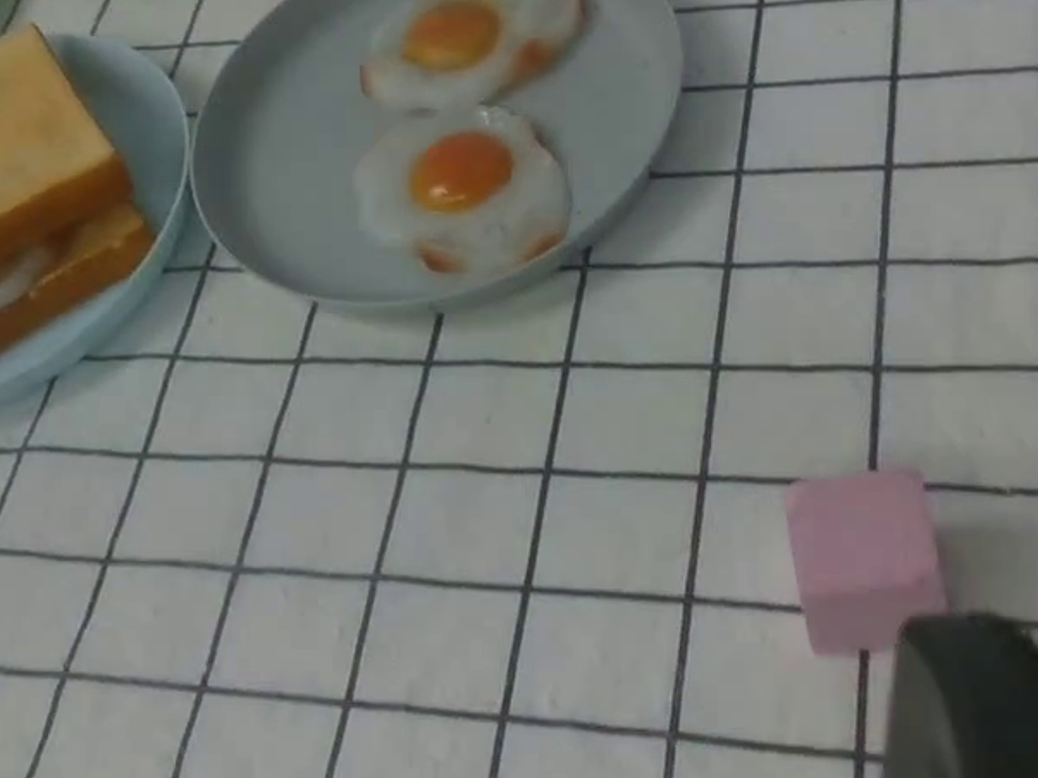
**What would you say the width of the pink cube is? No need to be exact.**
Approx. 4 centimetres

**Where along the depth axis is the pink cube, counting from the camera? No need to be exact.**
Approx. 39 centimetres

